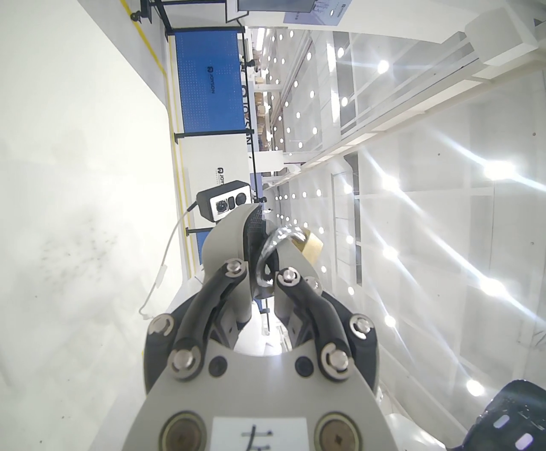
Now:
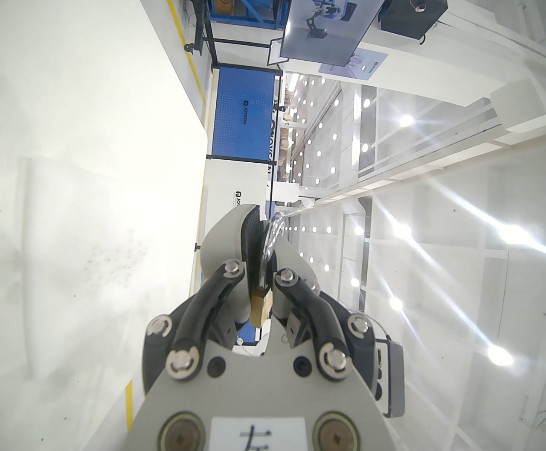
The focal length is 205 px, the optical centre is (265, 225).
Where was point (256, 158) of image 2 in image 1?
[232, 129]
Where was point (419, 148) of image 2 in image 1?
[399, 94]
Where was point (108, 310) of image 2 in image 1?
[83, 306]
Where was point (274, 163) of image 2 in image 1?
[251, 131]
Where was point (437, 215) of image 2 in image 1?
[422, 161]
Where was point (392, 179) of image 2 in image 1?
[375, 131]
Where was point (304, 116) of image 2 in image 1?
[277, 76]
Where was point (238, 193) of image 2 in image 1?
[220, 169]
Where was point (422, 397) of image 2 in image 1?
[424, 334]
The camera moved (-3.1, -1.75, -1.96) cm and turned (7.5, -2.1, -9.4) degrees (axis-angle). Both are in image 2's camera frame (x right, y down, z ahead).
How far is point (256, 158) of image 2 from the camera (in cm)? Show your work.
Match in image 1: (232, 129)
Lens distortion: small
Without the rotation = (232, 129) rotated by (-7.5, 2.1, 9.4) degrees = (254, 157)
Disparity in x = 254 − 256 = -2 px, too small to triangulate
Estimated depth ≈ 319.7 cm
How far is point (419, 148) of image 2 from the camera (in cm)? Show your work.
Match in image 1: (399, 94)
Lens distortion: too large to triangulate
Estimated depth ≈ 543.5 cm
